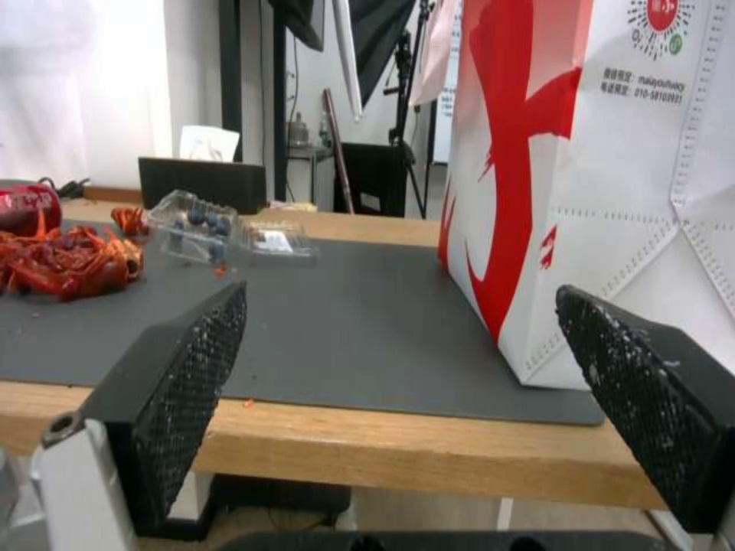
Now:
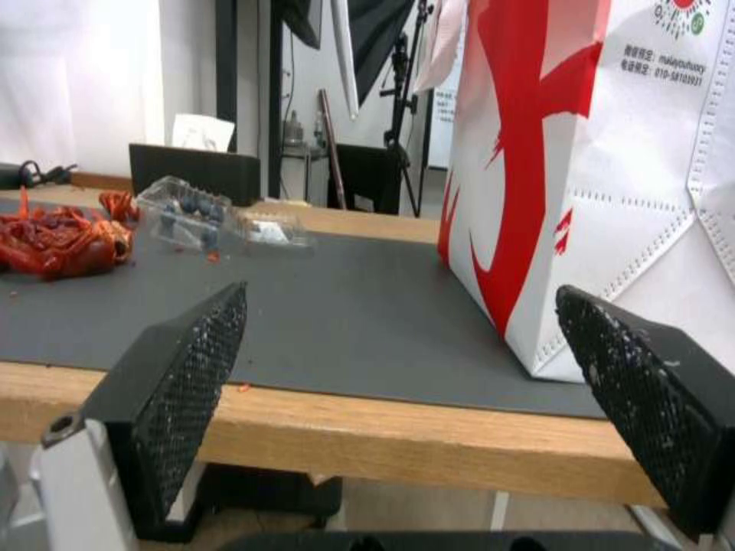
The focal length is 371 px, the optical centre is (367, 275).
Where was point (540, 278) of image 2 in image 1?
[528, 291]
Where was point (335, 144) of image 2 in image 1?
[340, 143]
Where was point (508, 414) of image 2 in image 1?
[497, 423]
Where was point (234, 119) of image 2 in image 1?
[239, 127]
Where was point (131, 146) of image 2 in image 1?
[140, 160]
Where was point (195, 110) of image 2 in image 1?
[201, 121]
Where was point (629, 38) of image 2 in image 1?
[608, 62]
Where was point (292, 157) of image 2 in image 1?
[297, 158]
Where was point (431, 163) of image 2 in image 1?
[436, 159]
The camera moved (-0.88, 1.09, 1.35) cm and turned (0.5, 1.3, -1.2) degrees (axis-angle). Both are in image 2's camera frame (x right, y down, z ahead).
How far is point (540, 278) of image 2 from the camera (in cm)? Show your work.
Same point in image 1: (528, 291)
Lens distortion: small
With the camera's turn undone = (528, 291) rotated by (-0.5, -1.3, 1.2) degrees = (518, 297)
Disparity in x = 518 - 540 = -22 px
Pixels from centre = 518 - 367 = 151 px
Depth = (focal length · move right - pixels from centre · move ahead) / disparity = (371 · (-0.88) - 151 · 1.35) / (-22) = (-326.48 - 203.85) / (-22) = -530.33 / (-22) = 24.1 cm
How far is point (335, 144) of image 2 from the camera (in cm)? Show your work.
Same point in image 1: (340, 143)
Lens distortion: small, but non-square pixels can throw off triangulation
Depth by eye ≈ 266.2 cm
